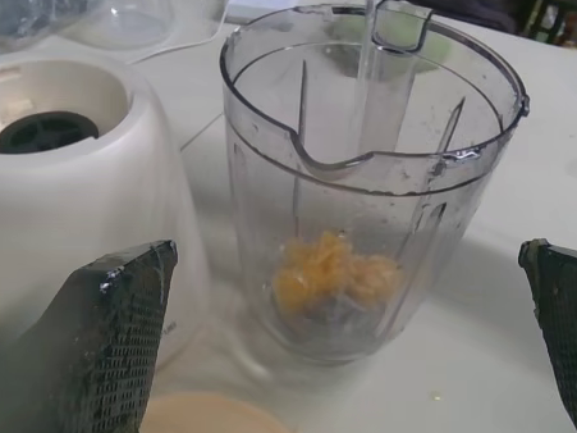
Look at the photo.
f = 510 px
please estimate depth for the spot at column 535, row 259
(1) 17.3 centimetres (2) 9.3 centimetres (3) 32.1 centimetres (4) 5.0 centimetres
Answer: 2
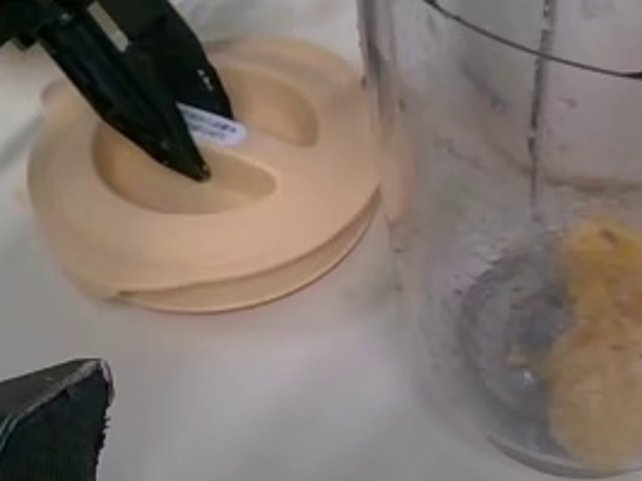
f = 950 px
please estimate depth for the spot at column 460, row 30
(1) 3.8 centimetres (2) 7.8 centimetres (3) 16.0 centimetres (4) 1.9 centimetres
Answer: 3
